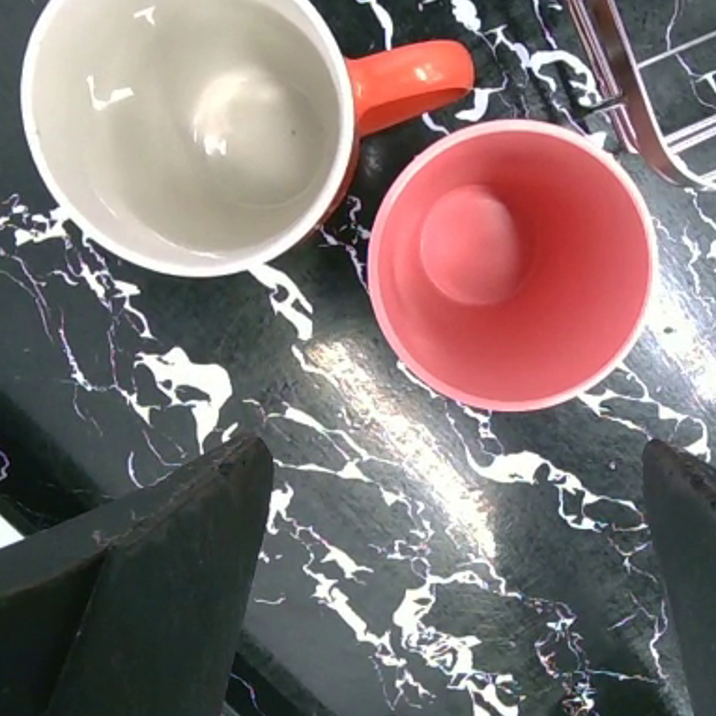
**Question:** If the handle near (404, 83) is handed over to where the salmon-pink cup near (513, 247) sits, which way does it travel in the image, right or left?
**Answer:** right

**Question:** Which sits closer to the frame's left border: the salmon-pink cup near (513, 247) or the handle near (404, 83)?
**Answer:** the handle

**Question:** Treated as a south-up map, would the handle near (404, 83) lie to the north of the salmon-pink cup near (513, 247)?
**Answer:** no

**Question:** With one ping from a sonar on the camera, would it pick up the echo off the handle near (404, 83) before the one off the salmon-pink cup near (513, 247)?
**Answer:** yes

